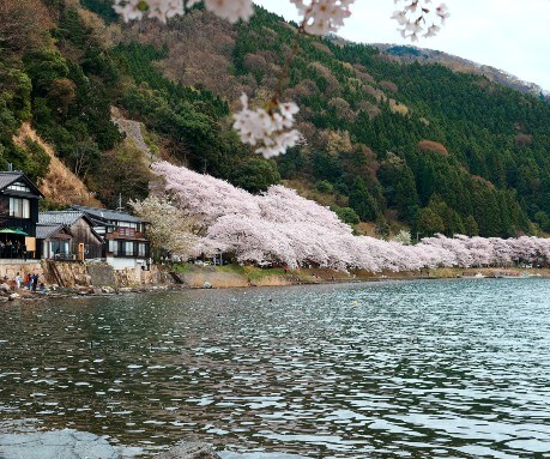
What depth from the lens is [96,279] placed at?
198ft

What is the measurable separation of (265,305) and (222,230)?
32.3m

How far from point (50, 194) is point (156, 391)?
2212 inches

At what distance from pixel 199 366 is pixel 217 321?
42.7 feet

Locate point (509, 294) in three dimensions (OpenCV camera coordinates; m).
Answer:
(23.58, 6.50, 66.07)

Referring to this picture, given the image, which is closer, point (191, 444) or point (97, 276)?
point (191, 444)

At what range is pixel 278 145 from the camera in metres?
3.40

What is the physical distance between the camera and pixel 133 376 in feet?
61.6

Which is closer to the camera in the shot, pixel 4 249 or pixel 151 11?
pixel 151 11

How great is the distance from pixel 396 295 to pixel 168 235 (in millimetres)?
24781

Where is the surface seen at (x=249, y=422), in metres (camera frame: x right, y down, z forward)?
(-0.54, 4.12, 14.06)

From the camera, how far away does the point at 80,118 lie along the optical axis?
77246 mm

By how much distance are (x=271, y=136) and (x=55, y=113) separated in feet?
251

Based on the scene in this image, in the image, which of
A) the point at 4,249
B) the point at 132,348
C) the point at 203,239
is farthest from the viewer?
the point at 203,239

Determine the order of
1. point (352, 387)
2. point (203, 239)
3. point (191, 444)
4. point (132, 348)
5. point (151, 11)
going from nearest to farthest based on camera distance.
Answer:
point (151, 11) < point (191, 444) < point (352, 387) < point (132, 348) < point (203, 239)

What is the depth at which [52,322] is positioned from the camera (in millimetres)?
31485

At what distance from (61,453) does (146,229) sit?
61.0 metres

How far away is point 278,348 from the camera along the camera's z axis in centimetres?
2506

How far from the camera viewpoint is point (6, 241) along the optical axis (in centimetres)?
5414

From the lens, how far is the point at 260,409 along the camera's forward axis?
15174 millimetres

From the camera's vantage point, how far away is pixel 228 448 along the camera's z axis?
40.2ft

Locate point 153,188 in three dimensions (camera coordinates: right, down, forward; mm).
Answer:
(-14738, -4957, 79851)
